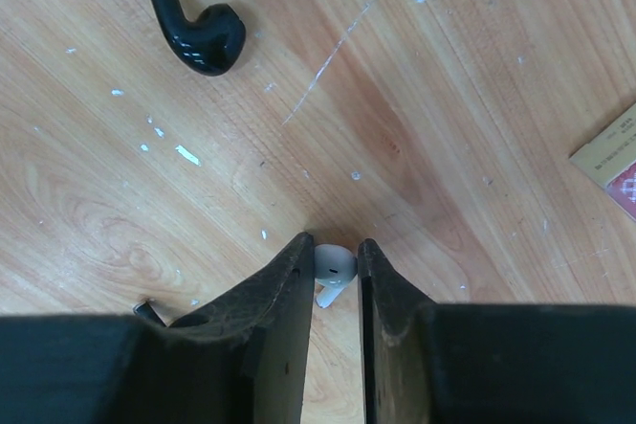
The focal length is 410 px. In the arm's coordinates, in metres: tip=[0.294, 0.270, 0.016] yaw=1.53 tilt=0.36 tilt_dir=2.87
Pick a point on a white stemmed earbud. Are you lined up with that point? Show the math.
White stemmed earbud: at (334, 273)
Where the gripper would land: (335, 241)
Gap right in the picture ≈ -0.002 m
Gap up in the picture ≈ -0.011 m
Picture right, in the arm's axes = (cos(yaw), sin(yaw)) = (cos(1.53), sin(1.53)) = (0.041, 0.999)
Picture up, in the arm's axes = (-sin(yaw), cos(yaw)) = (-0.999, 0.041)
Move = gap right × picture right + gap up × picture up = -0.002 × (0.041, 0.999) + (-0.011) × (-0.999, 0.041) = (0.011, -0.002) m
Target = tip + move = (0.294, 0.270) + (0.011, -0.002) = (0.305, 0.268) m
Distance to move = √(0.011² + (-0.002)²) = 0.011 m
Lined up (within 0.02 m)? 0.011 < 0.02, so yes
